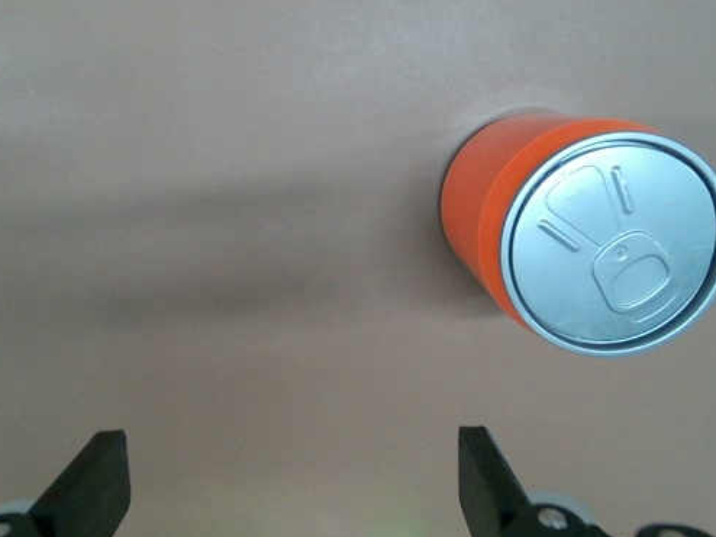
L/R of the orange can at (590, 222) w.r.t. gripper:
Right.
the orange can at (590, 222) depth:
39.4 cm.
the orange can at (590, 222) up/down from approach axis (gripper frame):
3.9 cm up.
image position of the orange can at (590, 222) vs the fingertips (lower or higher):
Higher.
